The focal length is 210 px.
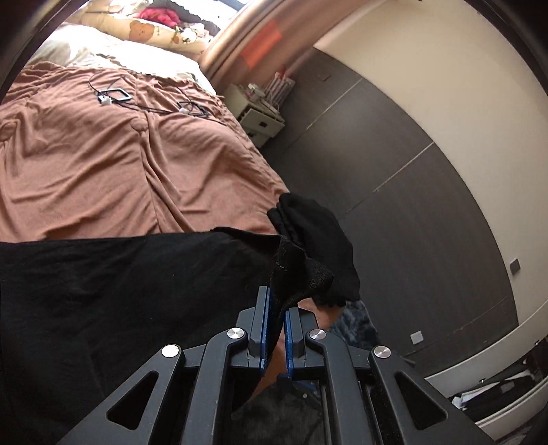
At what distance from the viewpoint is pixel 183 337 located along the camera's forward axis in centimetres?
20.5

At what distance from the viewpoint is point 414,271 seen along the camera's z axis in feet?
3.571

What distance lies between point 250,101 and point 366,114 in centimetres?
79.8

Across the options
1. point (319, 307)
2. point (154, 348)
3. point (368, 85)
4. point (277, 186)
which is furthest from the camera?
point (368, 85)

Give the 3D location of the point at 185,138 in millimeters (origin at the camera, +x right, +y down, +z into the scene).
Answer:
(-223, -249, 459)

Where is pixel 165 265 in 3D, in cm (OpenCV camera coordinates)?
(-13.4, 3.5, 23.6)

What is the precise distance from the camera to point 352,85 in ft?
3.816

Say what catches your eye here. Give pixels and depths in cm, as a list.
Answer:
- dark wall panels (393,192): 112.9 cm
- white nightstand (259,113): 128.7 cm
- pants (120,290): 19.3 cm
- bedspread (102,154): 28.6 cm

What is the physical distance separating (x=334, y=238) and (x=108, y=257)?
52.1 cm

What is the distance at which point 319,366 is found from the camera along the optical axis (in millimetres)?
64

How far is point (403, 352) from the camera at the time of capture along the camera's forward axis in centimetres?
112.1

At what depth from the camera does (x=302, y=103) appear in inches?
55.84

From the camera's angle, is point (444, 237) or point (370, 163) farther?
point (370, 163)

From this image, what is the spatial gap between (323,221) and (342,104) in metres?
1.178

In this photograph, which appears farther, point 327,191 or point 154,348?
point 327,191

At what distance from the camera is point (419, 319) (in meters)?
1.065

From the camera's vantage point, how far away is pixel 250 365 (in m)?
0.064

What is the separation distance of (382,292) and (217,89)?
1.845 meters
